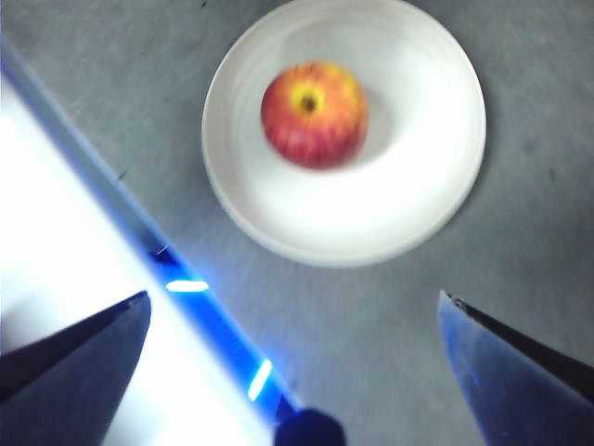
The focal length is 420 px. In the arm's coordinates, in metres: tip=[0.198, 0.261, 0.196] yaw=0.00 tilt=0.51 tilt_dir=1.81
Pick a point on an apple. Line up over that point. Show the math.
Apple: pixel (314, 104)
Spot straight below the gripper: (333, 285)
Offset right in the image ≈ -0.008 m
Offset up in the image ≈ 0.111 m
Image right, in the arm's axes = (cos(yaw), sin(yaw)) = (cos(0.00), sin(0.00)) = (1.000, 0.000)
Image up, in the arm's axes = (-sin(yaw), cos(yaw)) = (0.000, 1.000)
Move = offset right × image right + offset up × image up = -0.008 × (1.000, 0.000) + 0.111 × (0.000, 1.000) = (-0.008, 0.111) m
New position = tip + move = (0.198, 0.261) + (-0.008, 0.111) = (0.190, 0.372) m
Length of the move = √((-0.008)² + 0.111²) = 0.111 m
Lined up to begin with (within 0.02 m)? 0.111 ≥ 0.02, so no
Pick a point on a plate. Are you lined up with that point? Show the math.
Plate: pixel (359, 213)
Spot straight below the gripper: (333, 285)
Offset right in the image ≈ 0.020 m
Offset up in the image ≈ 0.054 m
Image right, in the arm's axes = (cos(yaw), sin(yaw)) = (cos(0.00), sin(0.00)) = (1.000, 0.000)
Image up, in the arm's axes = (-sin(yaw), cos(yaw)) = (0.000, 1.000)
Move = offset right × image right + offset up × image up = 0.020 × (1.000, 0.000) + 0.054 × (0.000, 1.000) = (0.020, 0.054) m
New position = tip + move = (0.198, 0.261) + (0.020, 0.054) = (0.218, 0.315) m
Length of the move = √(0.020² + 0.054²) = 0.058 m
Lined up (within 0.02 m)? 0.058 ≥ 0.02, so no
